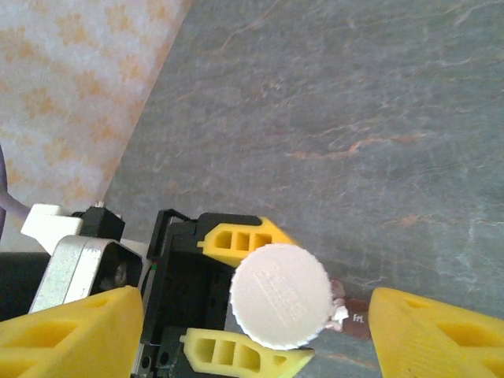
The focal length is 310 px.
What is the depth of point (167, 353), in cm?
16.6
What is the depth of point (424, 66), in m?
0.39
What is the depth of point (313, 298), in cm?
12.1
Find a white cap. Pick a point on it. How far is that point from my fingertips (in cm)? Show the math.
Where the fingertips would meet: pixel (256, 302), depth ≈ 9.3 cm
White cap: pixel (280, 285), depth ≈ 12.4 cm
Ahead = object depth - fingertip depth = 12.4 - 9.3 = 3.1 cm
Right of the fingertips ≈ 1.0 cm
Down from the fingertips ≈ 0.5 cm
Distance = √(ahead² + right² + down²) = √(3.1² + 1.0² + 0.5²) = 3.3 cm
